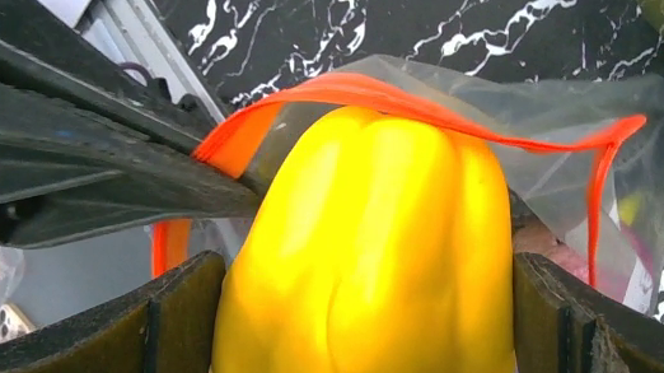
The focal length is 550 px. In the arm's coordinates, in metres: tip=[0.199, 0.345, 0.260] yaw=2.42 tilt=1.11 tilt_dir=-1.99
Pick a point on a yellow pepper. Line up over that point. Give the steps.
Yellow pepper: at (363, 364)
Going straight down, the gripper lands at: (368, 262)
Error right in the picture: about 0.020 m
Error up in the picture: about -0.021 m
Picture right, in the arm's axes = (cos(yaw), sin(yaw)) = (cos(2.42), sin(2.42)) = (-0.751, 0.661)
Picture up, in the arm's axes = (-sin(yaw), cos(yaw)) = (-0.661, -0.751)
Move = error right * picture right + error up * picture up = 0.020 * (-0.751, 0.661) + (-0.021) * (-0.661, -0.751) = (-0.001, 0.029) m
Target = tip + move = (0.199, 0.345) + (-0.001, 0.029) = (0.198, 0.374) m
Distance to move = sqrt((-0.001)^2 + 0.029^2) = 0.029 m
Lined up to begin with (within 0.02 m)? 0.029 >= 0.02, so no
